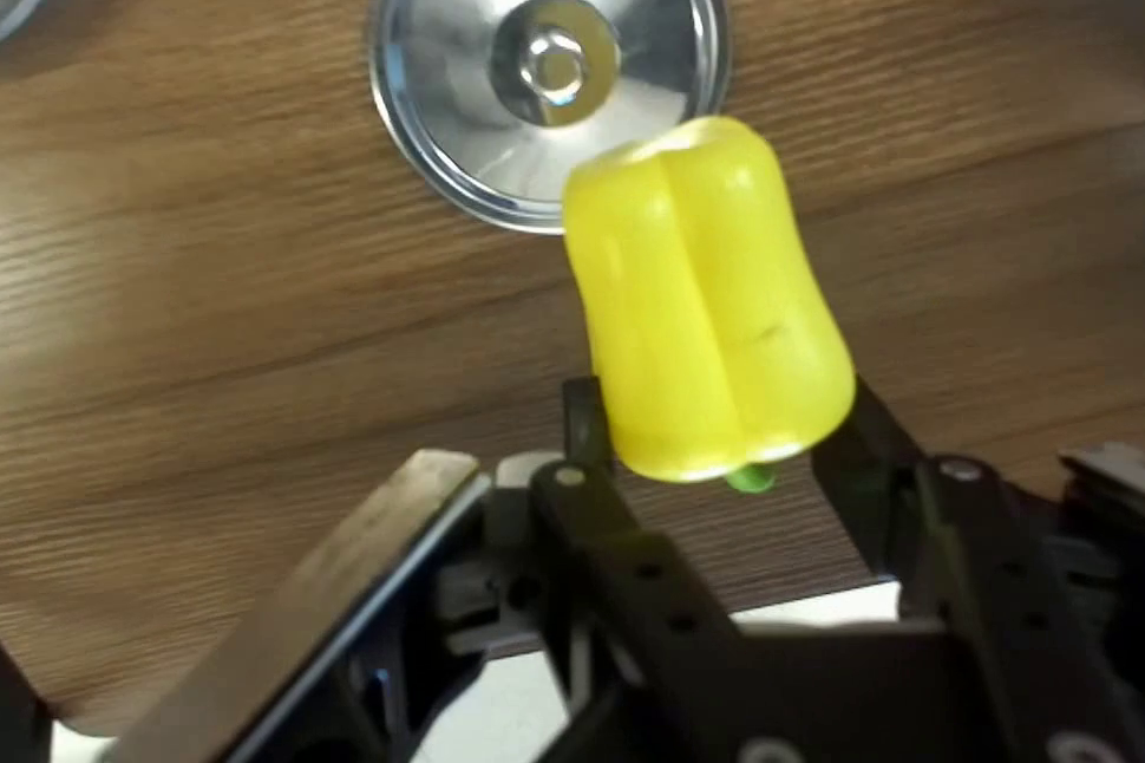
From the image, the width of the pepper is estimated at 1.6 inches.
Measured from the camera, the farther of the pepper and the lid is the lid.
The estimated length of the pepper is 2.4 inches.
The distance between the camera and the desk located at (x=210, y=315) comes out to 10.9 inches.
